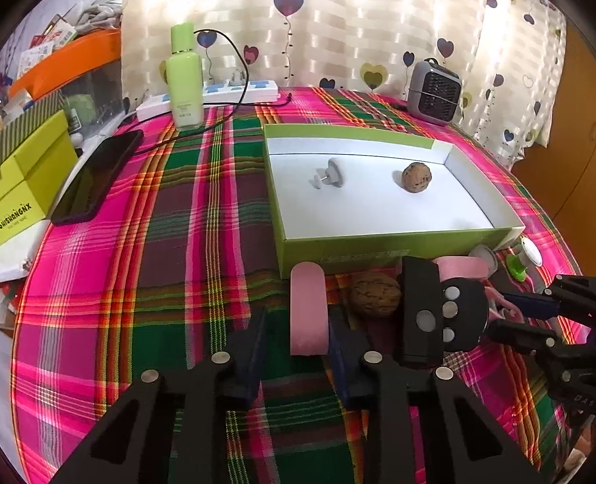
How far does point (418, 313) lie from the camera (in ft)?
0.367

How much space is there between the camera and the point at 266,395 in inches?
3.91

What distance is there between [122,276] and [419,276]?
194 mm

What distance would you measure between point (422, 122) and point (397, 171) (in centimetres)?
26.7

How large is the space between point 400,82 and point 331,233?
58.0 centimetres

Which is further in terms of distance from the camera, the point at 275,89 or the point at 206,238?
the point at 275,89

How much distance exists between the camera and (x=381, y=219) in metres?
0.183

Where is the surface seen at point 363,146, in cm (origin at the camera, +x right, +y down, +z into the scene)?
(7.0, -10.4, 23.6)

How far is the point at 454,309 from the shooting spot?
4.45 inches

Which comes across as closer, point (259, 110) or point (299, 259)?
point (299, 259)

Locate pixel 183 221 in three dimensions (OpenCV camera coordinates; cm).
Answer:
(-8.8, -1.7, 16.8)

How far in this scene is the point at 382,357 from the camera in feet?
0.245

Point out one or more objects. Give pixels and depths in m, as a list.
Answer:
- walnut [416,177]: 0.199 m
- plaid cloth [179,240]: 0.156 m
- small white hook [332,175]: 0.193 m
- power strip [226,93]: 0.326 m
- pink strip [308,308]: 0.109 m
- black clamp [439,310]: 0.113 m

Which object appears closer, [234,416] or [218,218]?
[234,416]

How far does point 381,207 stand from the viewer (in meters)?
0.193

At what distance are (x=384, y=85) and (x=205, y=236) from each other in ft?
1.972

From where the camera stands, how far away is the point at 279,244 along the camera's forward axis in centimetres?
12.9

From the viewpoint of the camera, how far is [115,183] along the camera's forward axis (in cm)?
19.5
